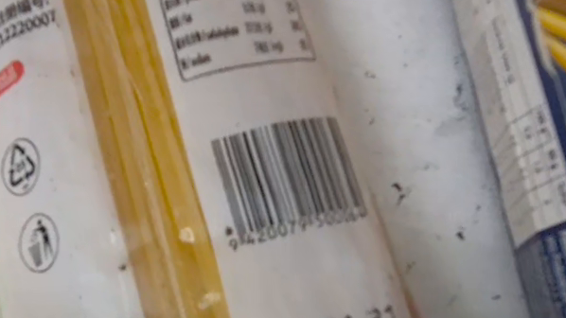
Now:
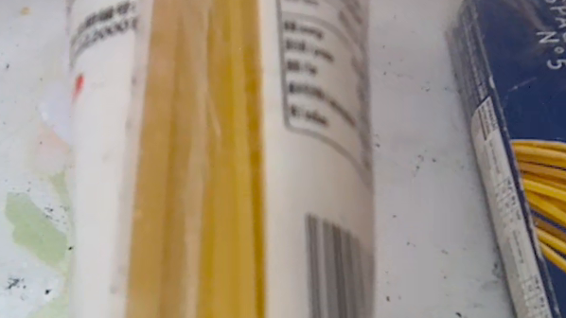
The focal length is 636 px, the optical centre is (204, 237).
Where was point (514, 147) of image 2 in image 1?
out of view
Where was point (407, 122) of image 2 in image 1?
out of view
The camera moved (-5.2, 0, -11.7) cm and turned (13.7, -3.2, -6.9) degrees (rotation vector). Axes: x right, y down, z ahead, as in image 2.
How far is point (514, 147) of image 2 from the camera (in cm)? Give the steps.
Match in image 1: out of view, so can't triangulate
Depth ≈ 25.1 cm
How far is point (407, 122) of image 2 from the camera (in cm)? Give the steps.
Match in image 1: out of view, so can't triangulate
Depth ≈ 30.2 cm
